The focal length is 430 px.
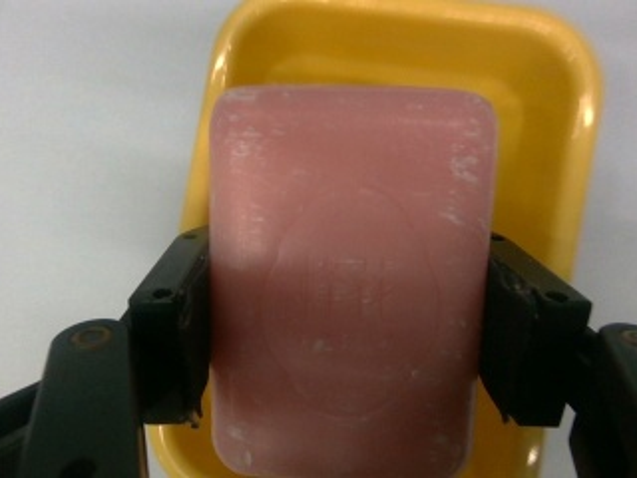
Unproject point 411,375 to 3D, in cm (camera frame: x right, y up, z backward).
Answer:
(1.5, -2.2, -7.1)

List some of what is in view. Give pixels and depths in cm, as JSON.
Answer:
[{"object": "yellow soap dish", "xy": [411, 60], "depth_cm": 11.8}, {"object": "pink soap bar", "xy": [351, 269], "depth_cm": 6.7}]

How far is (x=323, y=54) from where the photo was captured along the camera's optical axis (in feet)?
0.392

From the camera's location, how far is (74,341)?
0.061 meters

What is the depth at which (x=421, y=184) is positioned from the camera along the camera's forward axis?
0.066 meters

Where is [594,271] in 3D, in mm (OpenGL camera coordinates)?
(83, -10, -135)

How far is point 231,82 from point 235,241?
57 millimetres

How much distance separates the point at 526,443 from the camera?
10.1cm

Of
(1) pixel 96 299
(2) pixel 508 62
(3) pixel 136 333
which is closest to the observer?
(3) pixel 136 333

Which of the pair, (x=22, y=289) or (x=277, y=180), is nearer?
(x=277, y=180)

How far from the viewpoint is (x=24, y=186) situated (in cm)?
14.5

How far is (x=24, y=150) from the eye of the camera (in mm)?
145

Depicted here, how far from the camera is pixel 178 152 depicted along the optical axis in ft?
0.468

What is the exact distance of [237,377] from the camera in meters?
0.074

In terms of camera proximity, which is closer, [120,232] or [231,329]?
[231,329]

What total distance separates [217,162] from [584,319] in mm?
61

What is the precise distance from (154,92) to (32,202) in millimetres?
57
